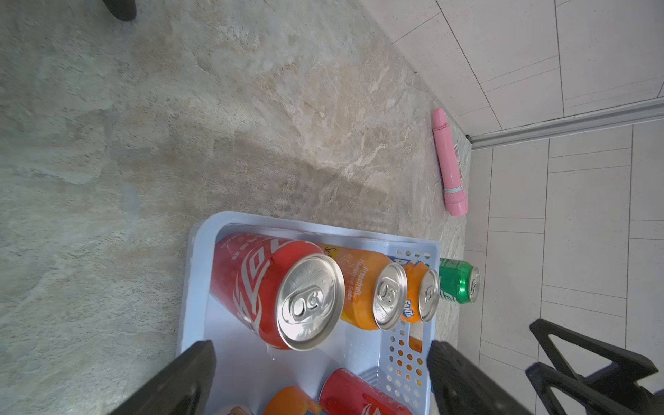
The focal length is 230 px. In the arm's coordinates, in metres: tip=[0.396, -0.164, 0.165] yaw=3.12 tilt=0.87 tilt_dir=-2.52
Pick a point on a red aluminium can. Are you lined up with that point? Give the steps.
Red aluminium can: at (280, 287)
Spot straight below the gripper: (272, 319)
Gap right in the picture ≈ 0.003 m
Gap up in the picture ≈ 0.017 m
Picture right, in the arm's axes = (cos(yaw), sin(yaw)) = (cos(3.12), sin(3.12)) = (-1.000, 0.022)
Picture up, in the arm's axes = (-sin(yaw), cos(yaw)) = (-0.022, -1.000)
Move = gap right · picture right + gap up · picture up = 0.003 · (-1.000, 0.022) + 0.017 · (-0.022, -1.000) = (-0.003, -0.017) m
New position = tip + move = (0.396, -0.164) + (-0.003, -0.017) = (0.393, -0.181) m
Distance to move = √((-0.003)² + (-0.017)²) = 0.017 m
Lined up (within 0.02 m)? 0.017 < 0.02, so yes
